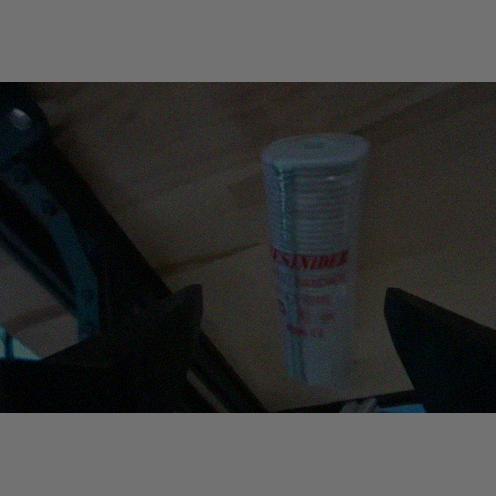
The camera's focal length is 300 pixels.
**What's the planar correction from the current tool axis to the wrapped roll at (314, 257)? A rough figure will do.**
1 cm right; 0 cm up

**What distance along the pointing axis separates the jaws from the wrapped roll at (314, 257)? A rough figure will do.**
4 cm

